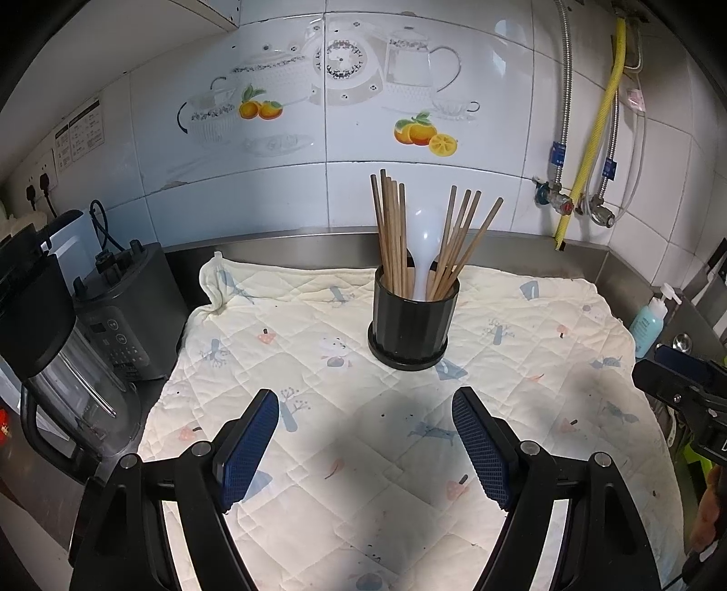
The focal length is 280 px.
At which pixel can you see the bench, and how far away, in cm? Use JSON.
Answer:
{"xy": [296, 243], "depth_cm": 42.3}

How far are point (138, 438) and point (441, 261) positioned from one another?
0.472 meters

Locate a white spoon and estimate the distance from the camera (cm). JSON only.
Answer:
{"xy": [425, 255], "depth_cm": 36.2}

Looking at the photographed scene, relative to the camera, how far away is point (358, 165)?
1.230 ft

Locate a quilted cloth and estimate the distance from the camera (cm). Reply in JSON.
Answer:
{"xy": [521, 363], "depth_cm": 36.2}

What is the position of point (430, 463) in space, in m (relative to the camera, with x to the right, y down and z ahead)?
(0.071, 0.157, 0.261)

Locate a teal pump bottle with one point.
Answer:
[651, 320]

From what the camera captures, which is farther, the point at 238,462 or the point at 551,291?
the point at 551,291

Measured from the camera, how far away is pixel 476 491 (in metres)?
0.232

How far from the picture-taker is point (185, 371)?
0.341 metres

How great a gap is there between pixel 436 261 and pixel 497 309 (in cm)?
17.4

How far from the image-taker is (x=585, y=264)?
483mm

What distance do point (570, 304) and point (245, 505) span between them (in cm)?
62.6

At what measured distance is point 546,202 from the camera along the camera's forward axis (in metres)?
0.409

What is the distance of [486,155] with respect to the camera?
14.43 inches

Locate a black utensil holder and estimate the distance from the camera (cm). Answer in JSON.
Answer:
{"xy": [411, 325], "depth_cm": 31.6}

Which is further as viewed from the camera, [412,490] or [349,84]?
[349,84]

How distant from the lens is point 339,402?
321 millimetres

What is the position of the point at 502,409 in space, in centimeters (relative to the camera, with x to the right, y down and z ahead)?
(17.3, 11.8, 30.8)

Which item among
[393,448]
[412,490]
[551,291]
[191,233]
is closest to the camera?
[412,490]

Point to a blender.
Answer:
[68, 358]

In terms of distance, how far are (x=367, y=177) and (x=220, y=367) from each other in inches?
13.80

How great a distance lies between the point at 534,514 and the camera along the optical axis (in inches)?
1.84
